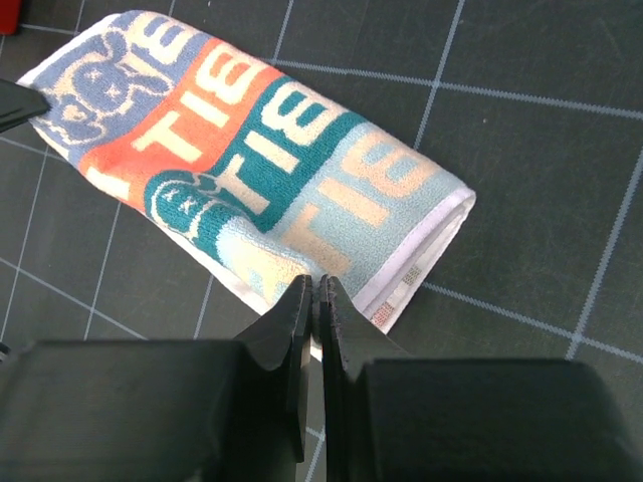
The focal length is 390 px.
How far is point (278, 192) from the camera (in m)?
0.20
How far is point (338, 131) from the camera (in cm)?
20.3
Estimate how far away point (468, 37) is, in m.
0.21
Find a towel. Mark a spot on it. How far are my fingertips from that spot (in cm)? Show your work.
Where the fingertips would meet: at (315, 288), depth ≈ 14.9 cm
Towel: at (273, 183), depth ≈ 20.8 cm
Ahead = object depth - fingertip depth = 20.8 - 14.9 = 5.9 cm
Right of the fingertips ≈ -2.3 cm
Down from the fingertips ≈ -4.8 cm
Total distance = √(ahead² + right² + down²) = √(5.9² + (-2.3)² + (-4.8)²) = 7.9 cm
